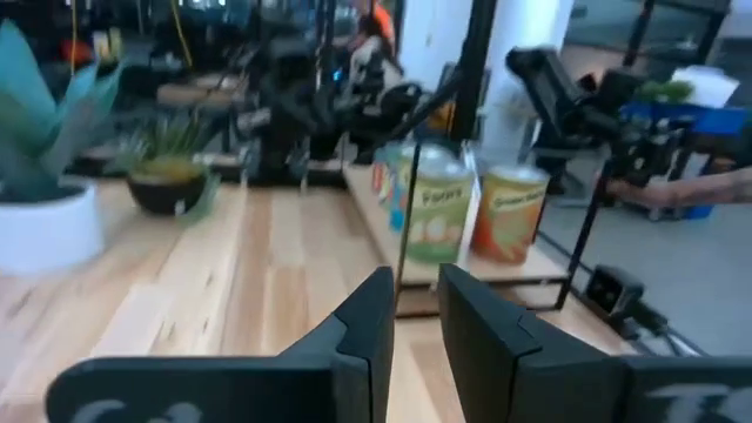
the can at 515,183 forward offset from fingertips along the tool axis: 28.9 centimetres.
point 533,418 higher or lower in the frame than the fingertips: Lower.
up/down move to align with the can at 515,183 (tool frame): Down: 4.9 centimetres.
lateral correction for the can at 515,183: Right.
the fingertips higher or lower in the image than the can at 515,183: Lower.
